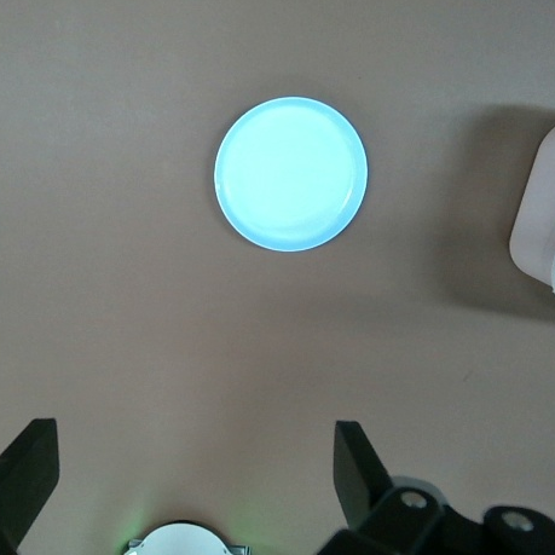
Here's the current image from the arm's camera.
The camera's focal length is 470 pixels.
The distance between the lens and the light blue plate near column 292, row 156 is 57.5 centimeters.
Measured across, the light blue plate near column 292, row 156 comes to 18.4 centimeters.
